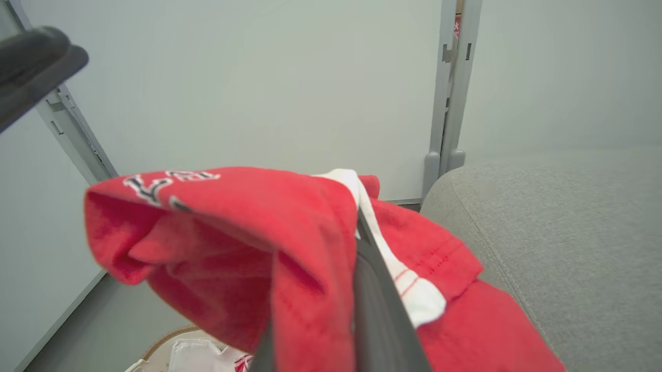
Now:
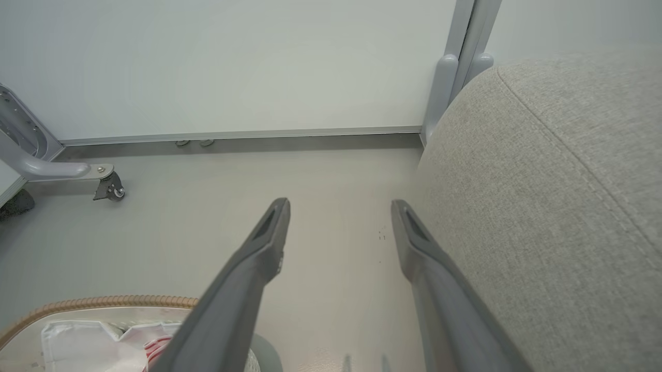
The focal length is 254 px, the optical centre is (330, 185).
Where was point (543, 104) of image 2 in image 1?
[465, 198]
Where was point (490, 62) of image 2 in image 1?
[463, 154]
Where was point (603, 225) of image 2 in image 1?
[482, 255]
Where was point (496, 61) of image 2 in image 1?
[467, 154]
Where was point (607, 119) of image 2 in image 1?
[490, 207]
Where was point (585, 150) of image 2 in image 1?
[479, 222]
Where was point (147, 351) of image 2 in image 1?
[235, 365]
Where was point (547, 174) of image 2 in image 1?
[465, 234]
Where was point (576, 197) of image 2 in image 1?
[474, 244]
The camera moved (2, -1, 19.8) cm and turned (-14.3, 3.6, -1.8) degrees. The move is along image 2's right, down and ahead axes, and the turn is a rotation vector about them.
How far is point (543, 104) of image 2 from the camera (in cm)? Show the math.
Match in image 1: (465, 198)
Lens distortion: too large to triangulate
Depth by eye ≈ 18.3 cm
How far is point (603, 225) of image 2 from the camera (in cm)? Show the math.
Match in image 1: (482, 255)
Lens distortion: too large to triangulate
Depth by eye ≈ 12.5 cm
